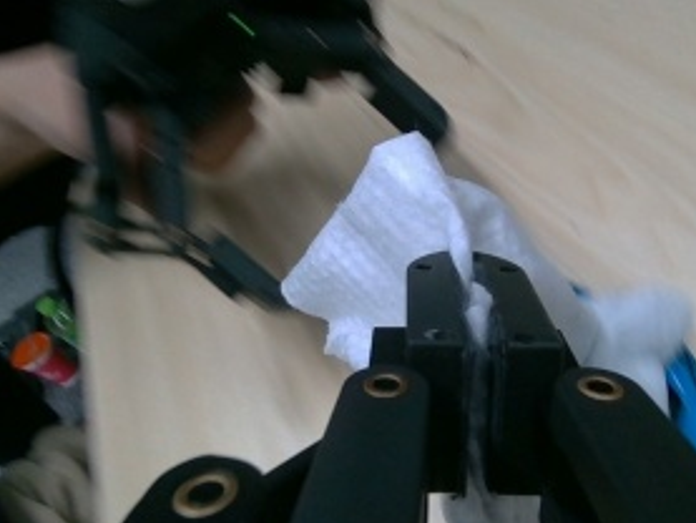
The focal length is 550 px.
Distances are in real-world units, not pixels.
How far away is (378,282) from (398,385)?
0.190 ft

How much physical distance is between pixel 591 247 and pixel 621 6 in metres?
0.195

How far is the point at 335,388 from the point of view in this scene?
0.223 m

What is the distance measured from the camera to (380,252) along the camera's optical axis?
0.123 m

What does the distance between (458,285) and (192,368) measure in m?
0.192

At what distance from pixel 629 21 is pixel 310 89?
218mm

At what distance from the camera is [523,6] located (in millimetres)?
358

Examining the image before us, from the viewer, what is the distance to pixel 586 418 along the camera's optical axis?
61 millimetres

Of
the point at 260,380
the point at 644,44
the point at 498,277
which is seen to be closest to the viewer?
the point at 498,277

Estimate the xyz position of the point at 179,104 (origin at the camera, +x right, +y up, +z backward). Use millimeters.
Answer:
(-59, 56, -201)

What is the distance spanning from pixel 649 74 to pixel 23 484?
431 mm

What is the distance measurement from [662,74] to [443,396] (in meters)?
0.277

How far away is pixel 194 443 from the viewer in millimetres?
230

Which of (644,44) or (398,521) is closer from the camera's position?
(398,521)

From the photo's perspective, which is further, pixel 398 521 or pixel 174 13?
pixel 174 13

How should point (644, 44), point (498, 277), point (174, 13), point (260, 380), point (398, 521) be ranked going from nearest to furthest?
point (398, 521), point (498, 277), point (174, 13), point (260, 380), point (644, 44)

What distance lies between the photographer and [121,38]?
0.602 ft

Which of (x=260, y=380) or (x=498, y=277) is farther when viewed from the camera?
(x=260, y=380)

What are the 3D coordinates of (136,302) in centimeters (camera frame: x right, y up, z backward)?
(-10.8, -2.1, -29.6)

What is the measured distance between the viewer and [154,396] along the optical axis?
0.830 feet

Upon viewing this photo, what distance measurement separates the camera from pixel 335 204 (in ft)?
0.961

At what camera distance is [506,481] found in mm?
76

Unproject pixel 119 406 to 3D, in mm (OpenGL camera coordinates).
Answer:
(-101, -65, -256)
